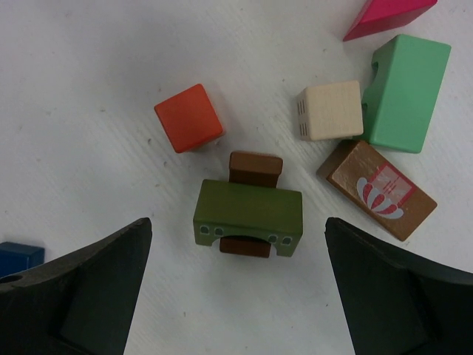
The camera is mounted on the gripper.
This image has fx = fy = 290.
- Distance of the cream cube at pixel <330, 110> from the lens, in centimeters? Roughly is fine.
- 15 centimeters
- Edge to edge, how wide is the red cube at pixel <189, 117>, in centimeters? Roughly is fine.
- 3 centimeters
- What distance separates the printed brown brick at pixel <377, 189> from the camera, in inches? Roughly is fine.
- 6 inches
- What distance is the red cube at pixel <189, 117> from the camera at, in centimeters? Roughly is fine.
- 16 centimeters
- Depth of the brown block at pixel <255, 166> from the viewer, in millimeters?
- 159 millimeters
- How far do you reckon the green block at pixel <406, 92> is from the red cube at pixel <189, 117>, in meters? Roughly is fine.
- 0.12 meters
